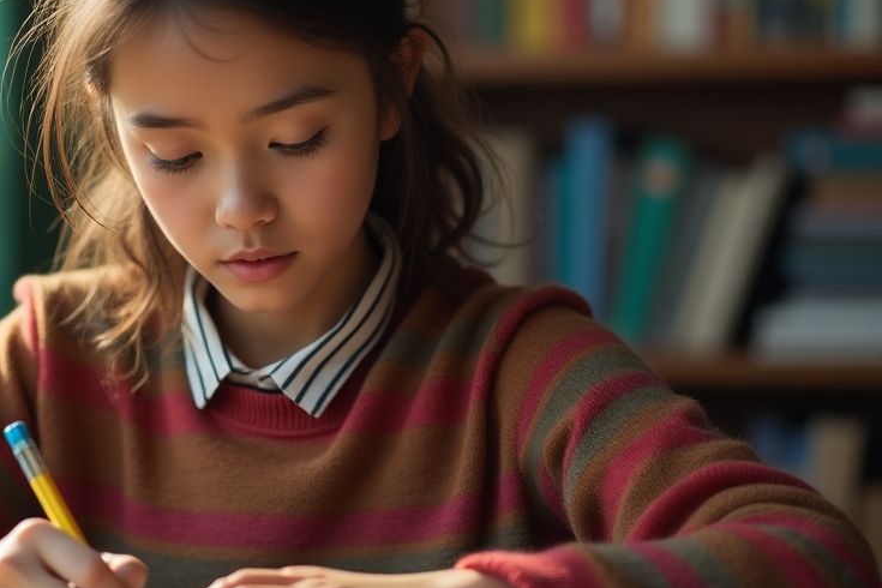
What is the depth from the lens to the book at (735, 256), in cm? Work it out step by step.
Opposite edges: (763, 155), (691, 357)
True span parallel to the image plane ≈ 31.2 cm
Apparent span = sqrt((763 - 691)^2 + (357 - 155)^2) = 214 px
Focal length ≈ 1750 px
Distance = focal length * true span / apparent span = 1750 * 31.2 / 214 = 255.1 cm
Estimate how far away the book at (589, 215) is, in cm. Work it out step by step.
Opposite edges: (604, 120), (595, 313)
True span parallel to the image plane ≈ 28.9 cm
Apparent span = sqrt((604 - 595)^2 + (313 - 120)^2) = 193 px
Distance = focal length * true span / apparent span = 1750 * 28.9 / 193 = 262.0 cm
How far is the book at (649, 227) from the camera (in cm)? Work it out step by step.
Opposite edges: (671, 138), (629, 342)
True span parallel to the image plane ≈ 30.9 cm
Apparent span = sqrt((671 - 629)^2 + (342 - 138)^2) = 208 px
Distance = focal length * true span / apparent span = 1750 * 30.9 / 208 = 260.0 cm
